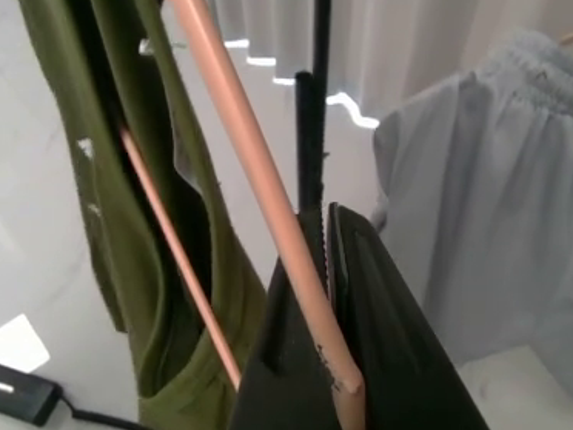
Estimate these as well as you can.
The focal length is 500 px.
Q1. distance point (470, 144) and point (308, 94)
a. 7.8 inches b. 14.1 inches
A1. b

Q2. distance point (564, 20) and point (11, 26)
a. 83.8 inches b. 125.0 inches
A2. a

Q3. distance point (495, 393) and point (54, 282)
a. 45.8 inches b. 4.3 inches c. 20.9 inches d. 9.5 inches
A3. a

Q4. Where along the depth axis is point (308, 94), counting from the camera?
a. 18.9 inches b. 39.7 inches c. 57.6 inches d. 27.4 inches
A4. d

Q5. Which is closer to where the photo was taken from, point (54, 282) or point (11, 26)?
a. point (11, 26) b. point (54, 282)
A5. b

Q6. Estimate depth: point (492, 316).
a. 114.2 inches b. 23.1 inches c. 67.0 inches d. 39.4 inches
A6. b

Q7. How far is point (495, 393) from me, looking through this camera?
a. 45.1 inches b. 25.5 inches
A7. a

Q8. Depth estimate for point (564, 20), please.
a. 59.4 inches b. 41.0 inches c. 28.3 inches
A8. b

